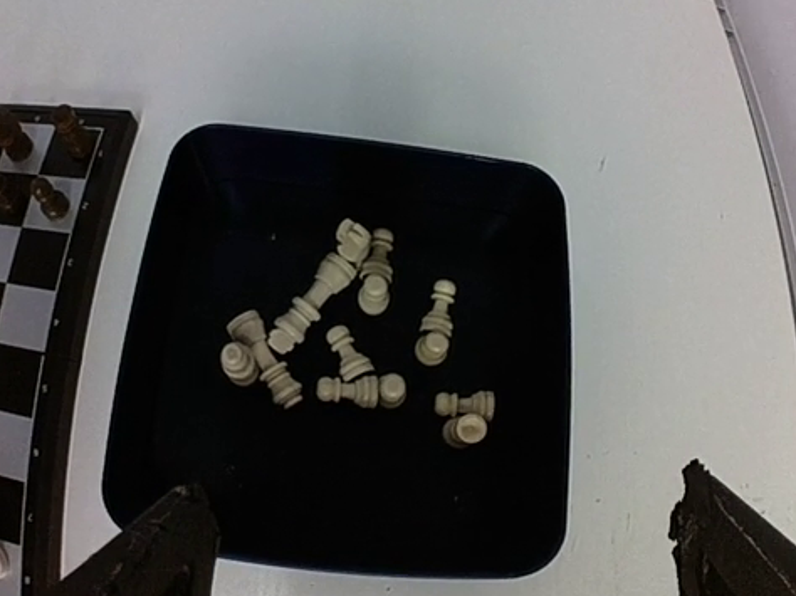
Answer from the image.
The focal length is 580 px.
To reach the board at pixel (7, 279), the hand has to go left.
Relative to the camera, the dark blue tray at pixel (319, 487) sits at a depth of 24 cm.
Ignoring sideways offset, the board is ahead of the fingertips along the approach axis by 14 cm.
